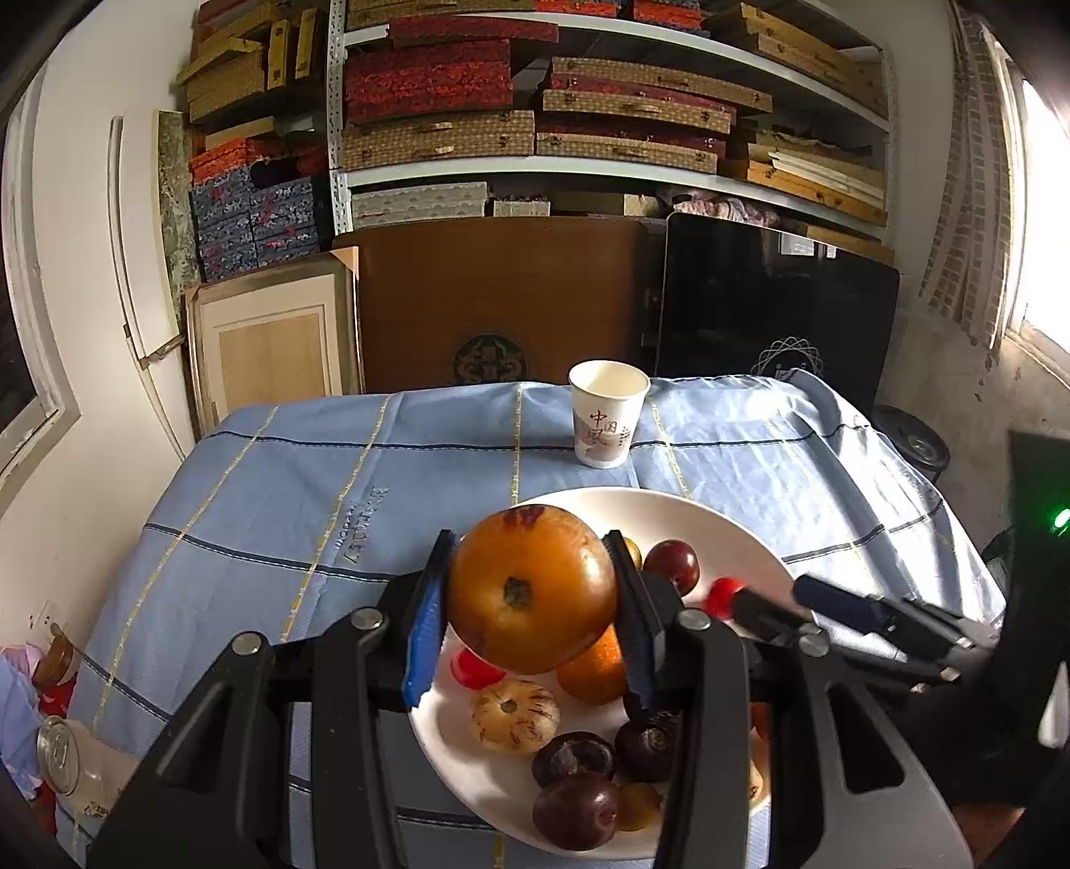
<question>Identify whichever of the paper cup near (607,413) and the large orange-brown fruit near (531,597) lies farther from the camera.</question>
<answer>The paper cup is the farther one.</answer>
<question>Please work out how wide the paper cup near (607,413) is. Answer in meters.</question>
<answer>That'd be about 0.062 meters.</answer>
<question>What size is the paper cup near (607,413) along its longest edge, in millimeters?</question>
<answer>103 millimeters, roughly.</answer>
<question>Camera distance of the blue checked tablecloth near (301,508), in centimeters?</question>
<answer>It's 33.5 centimeters away.</answer>
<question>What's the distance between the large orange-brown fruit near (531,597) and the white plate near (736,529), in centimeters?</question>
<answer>About 24.3 centimeters, straight-line.</answer>
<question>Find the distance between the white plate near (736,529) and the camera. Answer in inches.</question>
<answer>Close to 10.8 inches.</answer>
